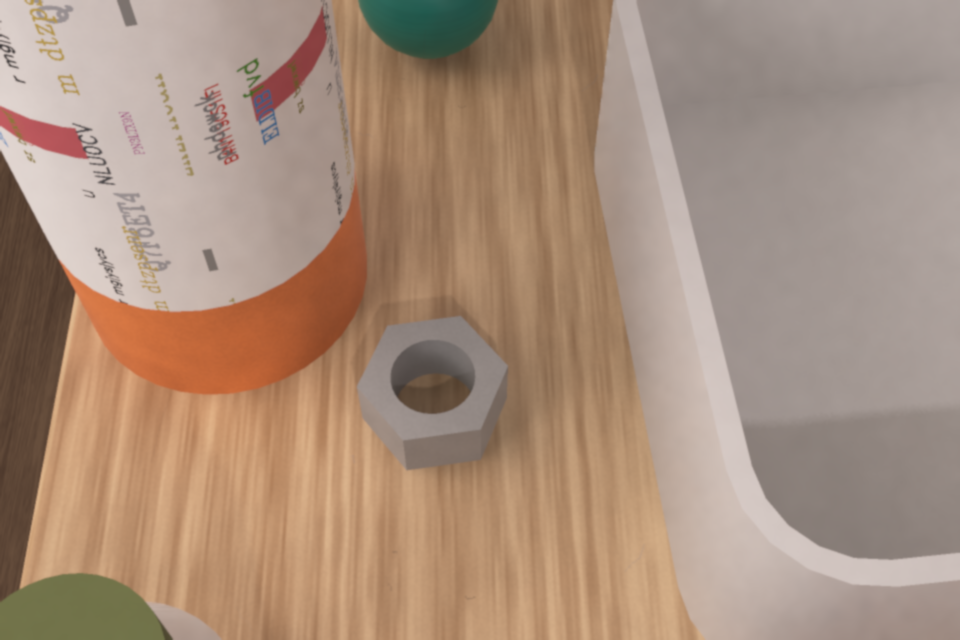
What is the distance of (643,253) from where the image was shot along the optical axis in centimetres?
28.5

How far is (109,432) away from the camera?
11.86 inches

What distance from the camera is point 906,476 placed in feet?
0.956

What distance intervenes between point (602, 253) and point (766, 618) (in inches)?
4.76

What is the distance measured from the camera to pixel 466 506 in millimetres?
291

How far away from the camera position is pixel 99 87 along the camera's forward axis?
0.211 meters

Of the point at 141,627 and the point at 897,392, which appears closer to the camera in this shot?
the point at 141,627

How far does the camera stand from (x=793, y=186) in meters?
0.339

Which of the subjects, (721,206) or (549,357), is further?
(721,206)

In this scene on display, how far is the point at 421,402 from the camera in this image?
0.306m

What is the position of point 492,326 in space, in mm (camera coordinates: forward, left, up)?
(318, -3, -2)

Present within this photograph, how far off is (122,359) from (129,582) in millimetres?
59

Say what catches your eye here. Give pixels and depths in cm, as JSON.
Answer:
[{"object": "nut", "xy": [425, 357], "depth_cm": 30.2}]

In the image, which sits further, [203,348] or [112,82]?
[203,348]

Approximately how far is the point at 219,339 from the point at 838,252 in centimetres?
16.7

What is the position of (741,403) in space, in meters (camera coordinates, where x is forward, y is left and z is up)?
(0.302, -0.066, -0.021)

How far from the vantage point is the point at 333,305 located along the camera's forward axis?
30.3 centimetres

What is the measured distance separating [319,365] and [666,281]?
0.098 meters
